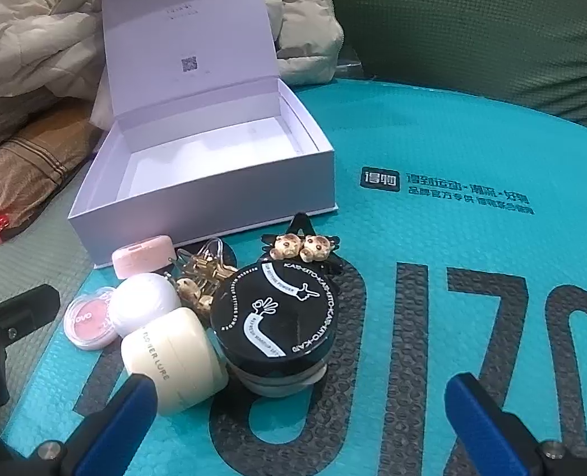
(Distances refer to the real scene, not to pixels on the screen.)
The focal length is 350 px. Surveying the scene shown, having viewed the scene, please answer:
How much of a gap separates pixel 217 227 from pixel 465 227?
0.699ft

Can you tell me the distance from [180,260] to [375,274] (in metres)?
0.144

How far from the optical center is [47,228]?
34.3 cm

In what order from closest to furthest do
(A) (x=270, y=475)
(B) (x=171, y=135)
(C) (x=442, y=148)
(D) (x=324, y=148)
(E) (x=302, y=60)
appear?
(A) (x=270, y=475) < (D) (x=324, y=148) < (C) (x=442, y=148) < (B) (x=171, y=135) < (E) (x=302, y=60)

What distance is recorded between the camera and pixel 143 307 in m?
0.199

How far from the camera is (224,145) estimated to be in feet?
1.319

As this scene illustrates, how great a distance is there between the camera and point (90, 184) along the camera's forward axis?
28.8cm

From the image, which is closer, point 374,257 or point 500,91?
point 374,257

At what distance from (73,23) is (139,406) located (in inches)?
19.82

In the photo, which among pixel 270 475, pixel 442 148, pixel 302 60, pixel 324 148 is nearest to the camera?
pixel 270 475

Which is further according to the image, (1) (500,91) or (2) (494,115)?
(1) (500,91)

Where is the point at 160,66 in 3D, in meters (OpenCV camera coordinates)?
(-0.171, -0.227, 0.386)

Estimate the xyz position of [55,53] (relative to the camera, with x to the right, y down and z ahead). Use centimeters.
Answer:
(-32.3, -26.5, 34.0)

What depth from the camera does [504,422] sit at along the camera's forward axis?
0.226 ft

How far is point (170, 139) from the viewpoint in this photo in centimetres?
43.1

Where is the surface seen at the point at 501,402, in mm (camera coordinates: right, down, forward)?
(130, 99, 168)

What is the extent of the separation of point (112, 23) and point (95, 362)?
16.96 inches

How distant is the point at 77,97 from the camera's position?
441 millimetres

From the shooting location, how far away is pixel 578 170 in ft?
1.110

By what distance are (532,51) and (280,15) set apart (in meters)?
0.437

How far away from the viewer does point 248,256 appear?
270 mm

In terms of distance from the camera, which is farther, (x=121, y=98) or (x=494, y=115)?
(x=494, y=115)

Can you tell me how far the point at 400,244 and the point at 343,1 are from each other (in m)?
0.483
